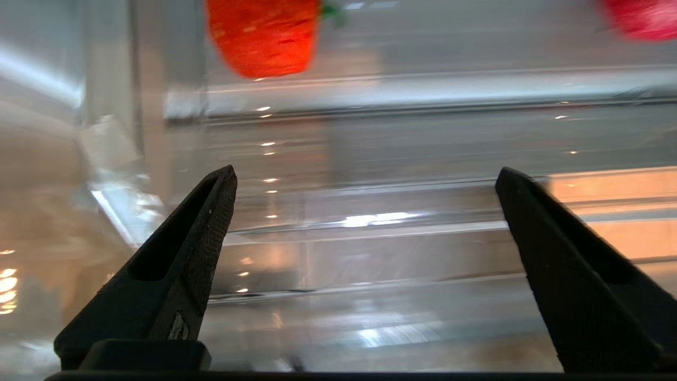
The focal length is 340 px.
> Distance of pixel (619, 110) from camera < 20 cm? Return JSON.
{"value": false}
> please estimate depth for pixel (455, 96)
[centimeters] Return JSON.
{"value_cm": 28.7}
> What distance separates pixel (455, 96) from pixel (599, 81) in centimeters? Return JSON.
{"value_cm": 12.1}
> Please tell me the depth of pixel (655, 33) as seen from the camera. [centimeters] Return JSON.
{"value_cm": 25.2}
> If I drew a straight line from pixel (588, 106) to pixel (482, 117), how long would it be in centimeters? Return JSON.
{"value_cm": 9.3}
